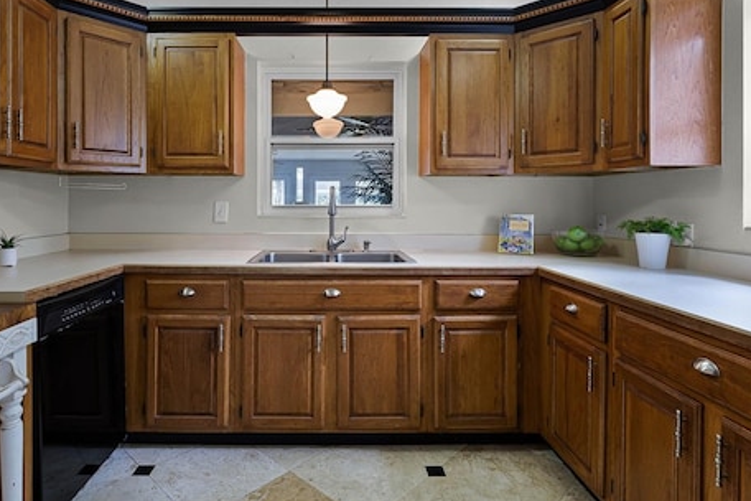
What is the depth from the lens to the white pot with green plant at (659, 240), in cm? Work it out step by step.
Edge pixels: (619, 227), (690, 227)
Real span across the line of sight ≈ 32.5 cm
Span in pixels = 690 - 619 = 71 px
Focal length ≈ 490 px
Depth = focal length · real span / span in pixels = 490 · 32.5 / 71 = 224.3 cm
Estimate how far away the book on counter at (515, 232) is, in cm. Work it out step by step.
Edge pixels: (516, 213), (516, 254)
Real span across the line of sight ≈ 23.6 cm
Span in pixels = 254 - 213 = 41 px
Depth = focal length · real span / span in pixels = 490 · 23.6 / 41 = 282.0 cm
